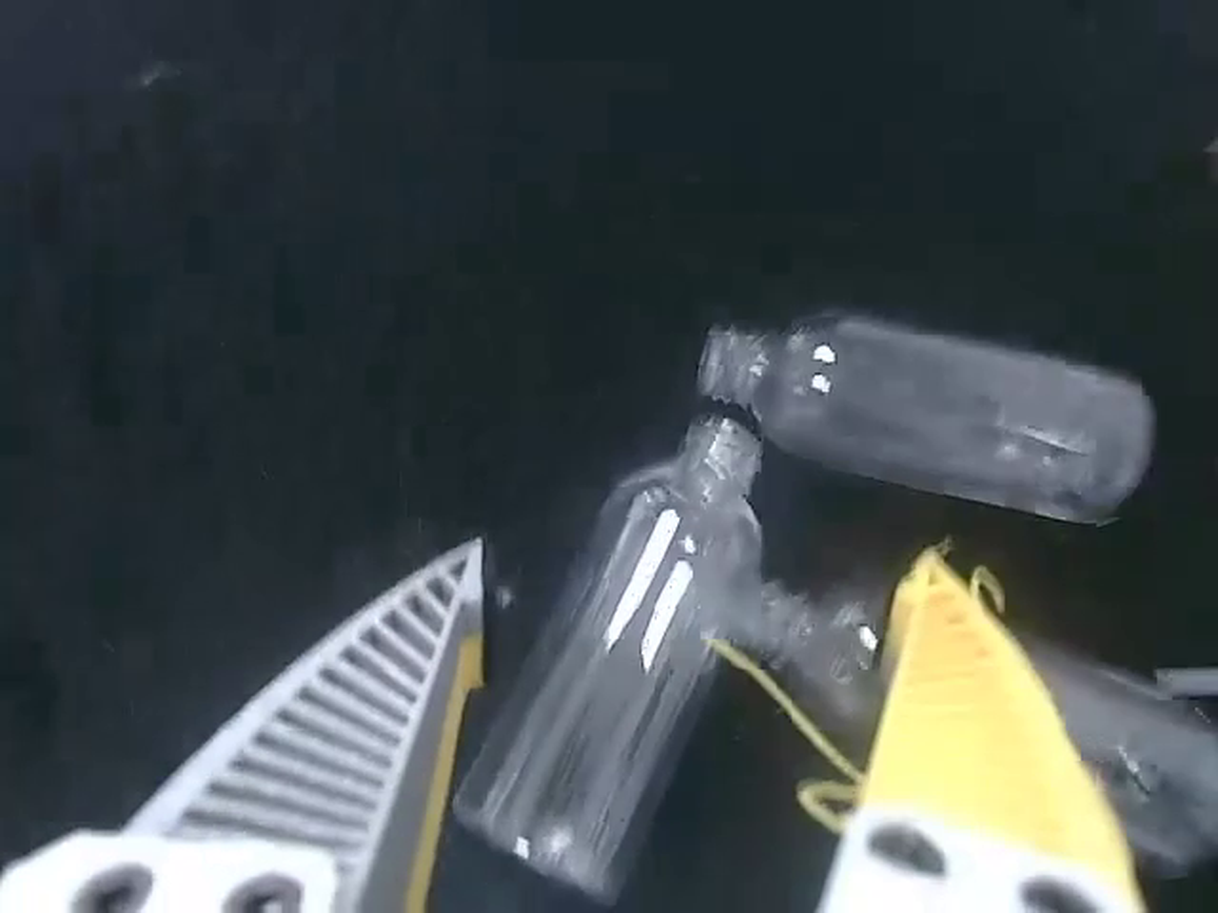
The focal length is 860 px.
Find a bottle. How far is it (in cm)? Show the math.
Location: (564, 784)
Edge pixels: (528, 862), (734, 423)
Apparent span = √((734 - 528)² + (862 - 423)²) = 485 px
Actual span ≈ 11.1 cm
Depth = focal length × actual span / apparent span = 860 × 11.1 / 485 = 19.7 cm
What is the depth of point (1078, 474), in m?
0.200
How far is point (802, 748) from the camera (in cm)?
21.7
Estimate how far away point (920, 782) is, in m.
0.089
